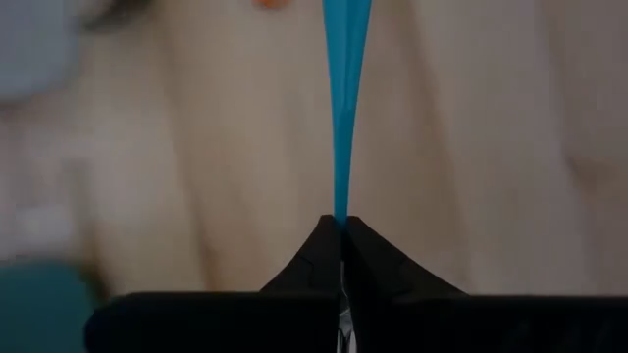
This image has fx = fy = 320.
Question: Tell me: the point at (382,180) or the point at (30,129), which is nearer the camera?
Answer: the point at (382,180)

Question: Find the distance between the point at (66,194) and the camera. Measure in cm.
Answer: 20.2 cm

Question: How far off is the point at (573,265) from whoever took this picture (cm)?
Answer: 13.3 cm

Question: How far is the point at (30,129) away from the point at (70,42) (cm)?
Answer: 6.5 cm

Question: camera to the point at (70,42) longer than camera to the point at (283,107)?
Answer: yes

Question: From this vantage point, how far off is the point at (497,110) (cm)?
Answer: 13.7 cm

Question: Taking depth into account, what's the distance between the point at (382,180) and the point at (66,194) (cm)?
Answer: 19.9 cm

